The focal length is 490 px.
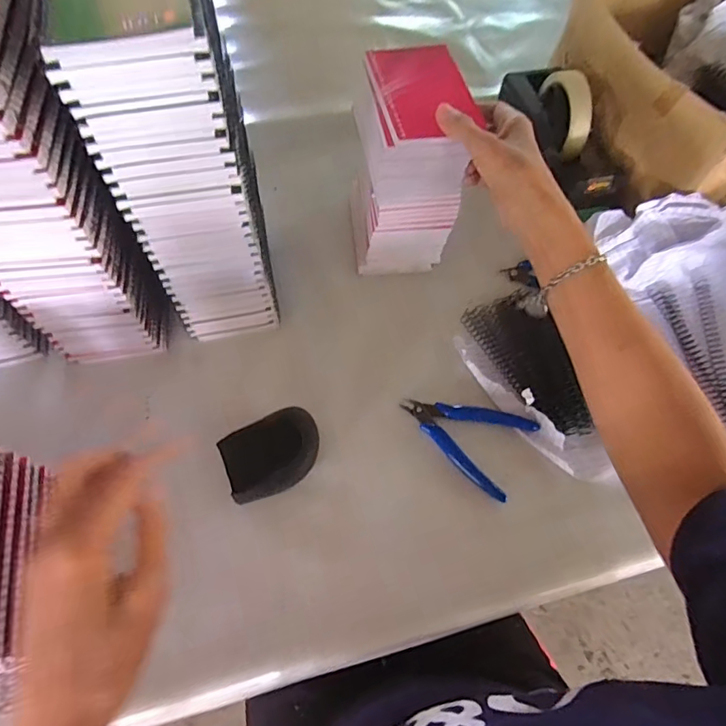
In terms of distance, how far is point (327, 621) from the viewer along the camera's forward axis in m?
0.380

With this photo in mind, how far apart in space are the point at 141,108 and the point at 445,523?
0.378 metres

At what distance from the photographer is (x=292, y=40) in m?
0.783

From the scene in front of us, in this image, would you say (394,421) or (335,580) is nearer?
(335,580)

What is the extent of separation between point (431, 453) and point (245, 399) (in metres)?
0.184

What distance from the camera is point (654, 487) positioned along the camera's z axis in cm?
33.1

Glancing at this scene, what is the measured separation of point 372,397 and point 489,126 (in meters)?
0.264

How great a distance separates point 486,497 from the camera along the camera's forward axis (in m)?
0.422

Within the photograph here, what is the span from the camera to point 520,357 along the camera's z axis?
0.492m

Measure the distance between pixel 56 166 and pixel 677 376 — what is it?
42.8 cm

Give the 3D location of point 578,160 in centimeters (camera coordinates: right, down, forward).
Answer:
(23.0, -21.6, 51.9)

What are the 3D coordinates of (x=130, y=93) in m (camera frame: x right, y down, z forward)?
(-0.139, -0.161, 0.291)

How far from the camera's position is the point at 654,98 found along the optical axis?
1.521ft

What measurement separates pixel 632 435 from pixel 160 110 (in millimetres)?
380

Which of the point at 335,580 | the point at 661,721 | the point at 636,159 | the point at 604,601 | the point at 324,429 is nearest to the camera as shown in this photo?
the point at 661,721

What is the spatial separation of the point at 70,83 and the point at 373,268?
1.024 ft

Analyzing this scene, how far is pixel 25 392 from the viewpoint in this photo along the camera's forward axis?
456 millimetres

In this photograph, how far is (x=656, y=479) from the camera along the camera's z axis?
330mm

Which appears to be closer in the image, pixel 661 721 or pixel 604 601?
pixel 661 721

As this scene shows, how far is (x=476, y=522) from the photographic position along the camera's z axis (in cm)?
41.6

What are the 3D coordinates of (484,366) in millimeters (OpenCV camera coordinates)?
(119, 4, 477)

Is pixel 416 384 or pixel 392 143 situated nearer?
pixel 392 143

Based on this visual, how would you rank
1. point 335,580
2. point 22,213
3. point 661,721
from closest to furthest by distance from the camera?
1. point 661,721
2. point 22,213
3. point 335,580
